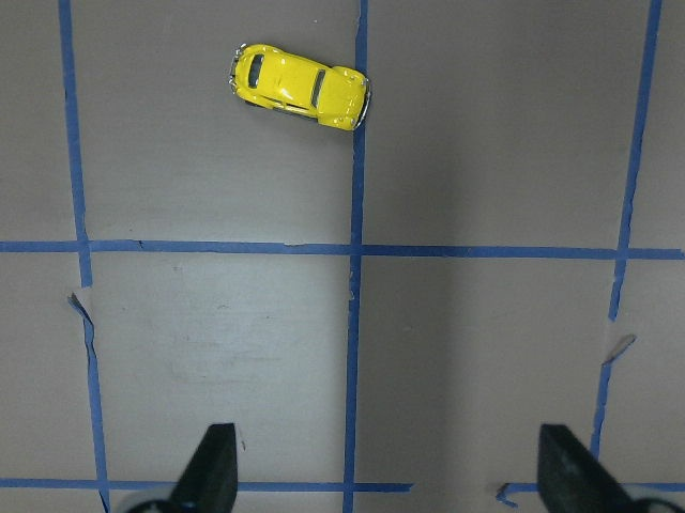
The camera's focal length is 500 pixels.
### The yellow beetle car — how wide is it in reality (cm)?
4.4 cm.

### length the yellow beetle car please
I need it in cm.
11.5 cm.

